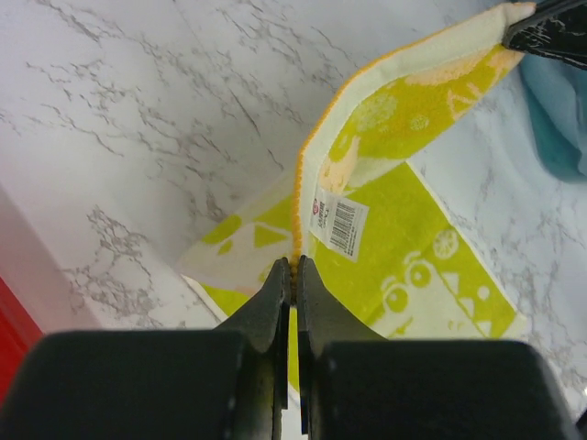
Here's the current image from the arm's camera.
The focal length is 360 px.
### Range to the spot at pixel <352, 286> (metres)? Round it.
The spot at pixel <352, 286> appears at a camera distance of 0.34 m.

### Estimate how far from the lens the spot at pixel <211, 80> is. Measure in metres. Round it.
The depth at the spot at pixel <211, 80> is 0.32 m.

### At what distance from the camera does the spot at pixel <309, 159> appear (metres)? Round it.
The distance between the lens and the spot at pixel <309, 159> is 0.17 m.

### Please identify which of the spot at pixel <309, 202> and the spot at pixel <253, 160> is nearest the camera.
The spot at pixel <309, 202> and the spot at pixel <253, 160> differ in depth, and the closer of them is the spot at pixel <309, 202>.

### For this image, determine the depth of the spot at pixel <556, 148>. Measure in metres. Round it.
The camera sees the spot at pixel <556, 148> at a depth of 0.43 m.

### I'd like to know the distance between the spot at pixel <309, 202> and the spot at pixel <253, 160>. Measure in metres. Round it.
distance from the spot at pixel <309, 202> to the spot at pixel <253, 160> is roughly 0.17 m

